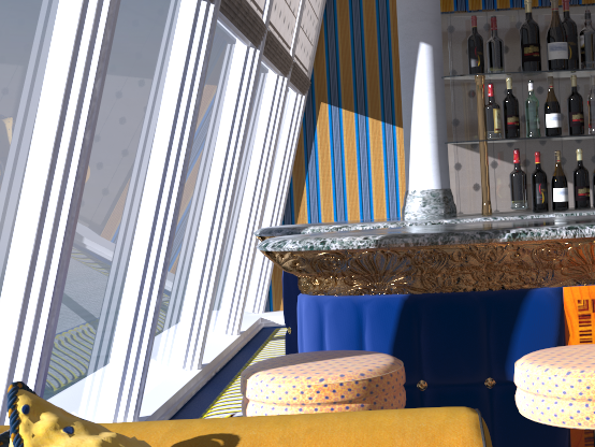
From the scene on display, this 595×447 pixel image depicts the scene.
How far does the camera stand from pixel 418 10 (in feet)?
12.3

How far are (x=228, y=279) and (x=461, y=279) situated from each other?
34.4 ft

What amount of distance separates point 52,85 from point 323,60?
539cm

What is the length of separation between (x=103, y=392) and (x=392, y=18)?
4403mm

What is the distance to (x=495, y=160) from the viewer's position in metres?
3.84

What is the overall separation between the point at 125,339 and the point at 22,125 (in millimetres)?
19101

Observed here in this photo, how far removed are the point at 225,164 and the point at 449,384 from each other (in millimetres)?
3882

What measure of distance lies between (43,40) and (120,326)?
17.6 m

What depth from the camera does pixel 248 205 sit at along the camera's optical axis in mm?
7747

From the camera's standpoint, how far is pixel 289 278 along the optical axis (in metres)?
3.80

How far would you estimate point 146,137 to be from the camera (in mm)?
24178

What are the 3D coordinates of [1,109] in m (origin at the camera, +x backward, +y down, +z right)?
(-22.61, -2.65, -6.79)

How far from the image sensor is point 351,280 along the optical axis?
2.61 metres

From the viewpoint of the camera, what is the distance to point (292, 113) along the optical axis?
9.12 m

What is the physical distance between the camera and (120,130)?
78.3 ft

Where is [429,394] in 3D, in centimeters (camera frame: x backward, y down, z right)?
(-256, 46, 35)

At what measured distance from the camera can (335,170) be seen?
921 centimetres

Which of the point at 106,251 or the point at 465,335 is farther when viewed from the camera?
the point at 106,251

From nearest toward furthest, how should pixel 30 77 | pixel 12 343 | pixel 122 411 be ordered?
pixel 12 343 → pixel 122 411 → pixel 30 77

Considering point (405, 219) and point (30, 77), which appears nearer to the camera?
point (405, 219)

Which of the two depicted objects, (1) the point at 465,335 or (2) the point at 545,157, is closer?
(1) the point at 465,335

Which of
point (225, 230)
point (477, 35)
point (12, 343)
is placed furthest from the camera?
point (225, 230)

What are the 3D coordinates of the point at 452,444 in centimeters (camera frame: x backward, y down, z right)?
(-135, 31, 22)
